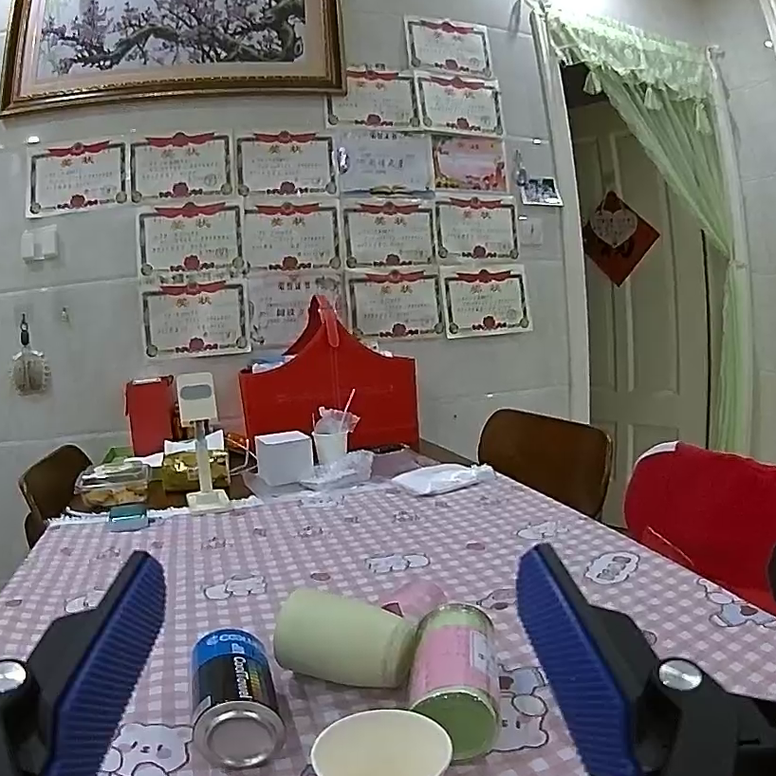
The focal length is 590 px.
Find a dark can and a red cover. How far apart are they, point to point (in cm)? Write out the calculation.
Dark can: pixel (240, 731), depth ≈ 35.2 cm
Red cover: pixel (330, 363), depth ≈ 134.1 cm
Difference in the image plane ≈ 31.9 cm
Depth difference = 134.1 - 35.2 = 98.9 cm
Straight-line distance = √(difference in the image plane² + depth difference²) = √(31.9² + 98.9²) = 103.9 cm
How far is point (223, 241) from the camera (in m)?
1.46
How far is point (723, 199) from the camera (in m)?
1.81
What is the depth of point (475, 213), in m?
1.61
